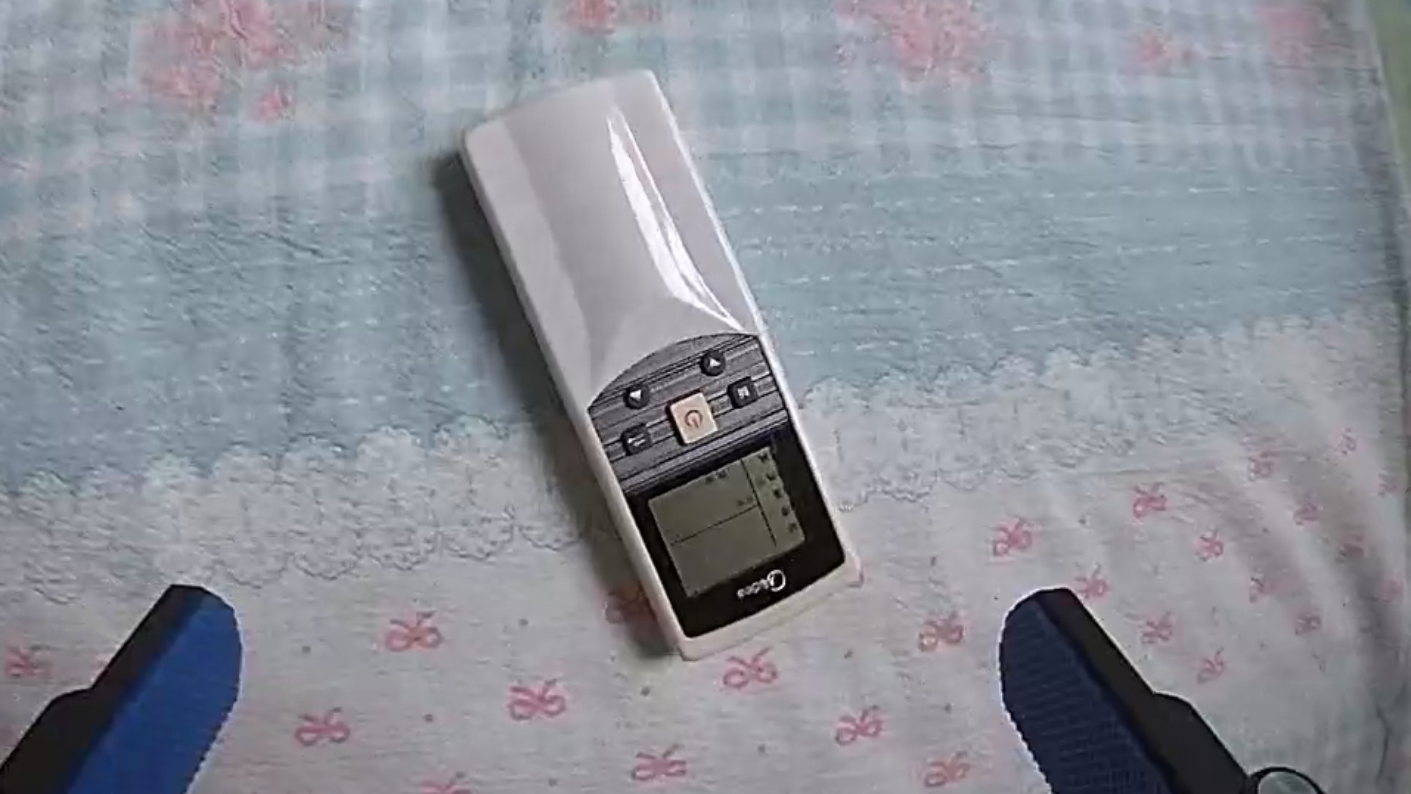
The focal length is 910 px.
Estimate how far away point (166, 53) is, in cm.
23.2
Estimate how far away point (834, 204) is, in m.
0.258
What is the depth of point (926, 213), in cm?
26.2
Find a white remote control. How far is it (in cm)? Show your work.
Position in the image: (591, 188)
Opposite edges: (552, 95), (771, 621)
Span in pixels = √((771 - 552)² + (621 - 95)²) = 570 px
Physical span ≈ 15.1 cm
Distance = focal length × physical span / span in pixels = 910 × 15.1 / 570 = 24.1 cm
